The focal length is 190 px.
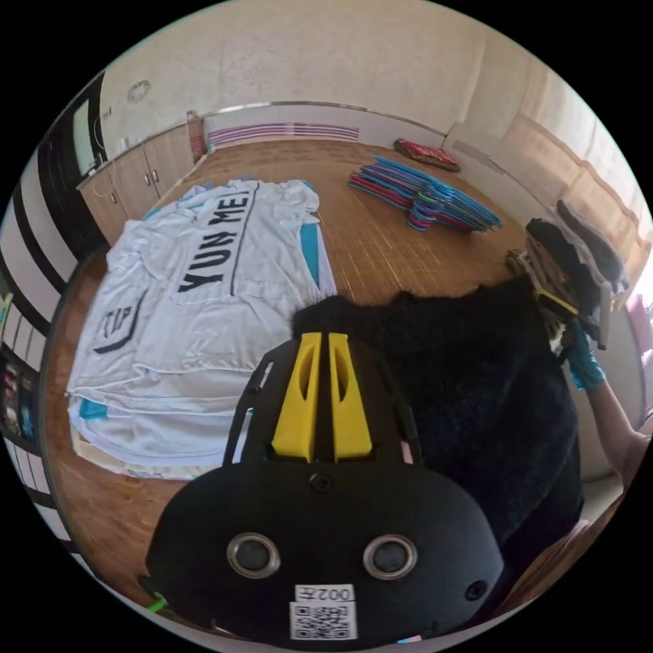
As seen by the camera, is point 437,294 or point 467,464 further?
point 437,294

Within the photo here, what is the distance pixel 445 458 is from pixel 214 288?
38.3cm

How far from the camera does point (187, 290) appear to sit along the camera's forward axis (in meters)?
0.27

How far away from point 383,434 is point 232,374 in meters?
0.20

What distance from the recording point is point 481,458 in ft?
0.46

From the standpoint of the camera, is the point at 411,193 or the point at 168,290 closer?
the point at 168,290

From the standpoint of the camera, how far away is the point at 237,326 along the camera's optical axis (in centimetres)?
24.6

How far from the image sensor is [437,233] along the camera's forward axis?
1.487 ft

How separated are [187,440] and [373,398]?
0.23 meters

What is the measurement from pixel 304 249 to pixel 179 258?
25.7 cm

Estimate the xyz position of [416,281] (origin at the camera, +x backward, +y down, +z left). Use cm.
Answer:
(-33.1, -9.2, -16.2)

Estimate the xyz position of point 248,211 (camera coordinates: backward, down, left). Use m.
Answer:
(-0.399, -0.296, 0.200)

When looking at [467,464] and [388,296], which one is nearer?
[467,464]

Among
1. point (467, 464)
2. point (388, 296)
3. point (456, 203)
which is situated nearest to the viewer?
point (467, 464)

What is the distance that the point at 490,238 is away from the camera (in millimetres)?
549

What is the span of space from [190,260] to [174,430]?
304 mm

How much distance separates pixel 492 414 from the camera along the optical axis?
0.16m

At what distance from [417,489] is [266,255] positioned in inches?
14.19

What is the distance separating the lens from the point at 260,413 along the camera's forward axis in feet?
0.23

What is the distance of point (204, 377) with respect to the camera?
8.01 inches

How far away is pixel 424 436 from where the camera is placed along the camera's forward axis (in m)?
0.15

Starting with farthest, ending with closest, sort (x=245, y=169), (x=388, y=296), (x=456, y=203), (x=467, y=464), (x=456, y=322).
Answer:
1. (x=245, y=169)
2. (x=456, y=203)
3. (x=388, y=296)
4. (x=456, y=322)
5. (x=467, y=464)

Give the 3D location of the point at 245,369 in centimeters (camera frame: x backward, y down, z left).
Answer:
(-21.7, 4.5, 10.1)
